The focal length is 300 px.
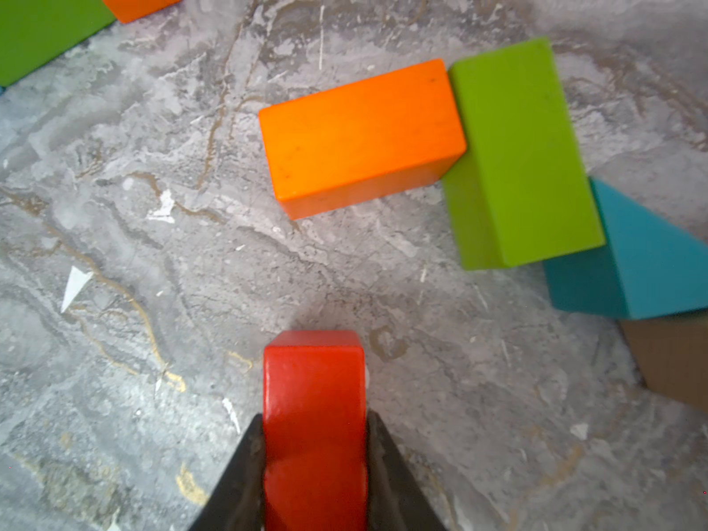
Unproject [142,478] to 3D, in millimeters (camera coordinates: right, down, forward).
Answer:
(-85, 80, 110)

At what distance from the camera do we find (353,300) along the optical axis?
119mm

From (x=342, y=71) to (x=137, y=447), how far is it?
16.6 cm

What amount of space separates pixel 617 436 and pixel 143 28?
0.245 m

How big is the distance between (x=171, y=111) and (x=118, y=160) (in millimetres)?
30

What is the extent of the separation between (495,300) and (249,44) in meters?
0.141

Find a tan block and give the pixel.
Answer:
(701, 363)

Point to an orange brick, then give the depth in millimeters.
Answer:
(361, 137), 92 millimeters

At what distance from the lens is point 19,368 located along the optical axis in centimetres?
10.9

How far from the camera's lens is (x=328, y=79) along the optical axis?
12.3 centimetres

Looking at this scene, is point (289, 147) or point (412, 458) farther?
point (412, 458)

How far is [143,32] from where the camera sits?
11.9 cm

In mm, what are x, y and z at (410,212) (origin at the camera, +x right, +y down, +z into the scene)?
(22, -20, 122)

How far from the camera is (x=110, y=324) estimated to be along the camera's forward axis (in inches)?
4.42

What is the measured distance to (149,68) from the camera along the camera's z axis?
11.9 centimetres

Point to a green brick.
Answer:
[521, 152]

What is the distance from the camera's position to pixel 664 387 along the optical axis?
117 millimetres

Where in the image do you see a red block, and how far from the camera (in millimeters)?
[315, 396], 83 millimeters

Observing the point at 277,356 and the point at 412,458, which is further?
the point at 412,458

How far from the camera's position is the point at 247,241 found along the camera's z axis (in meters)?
0.117

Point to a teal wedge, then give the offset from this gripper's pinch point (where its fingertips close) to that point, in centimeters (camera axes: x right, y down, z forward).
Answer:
(655, 262), offset (9.6, -5.0, 0.0)
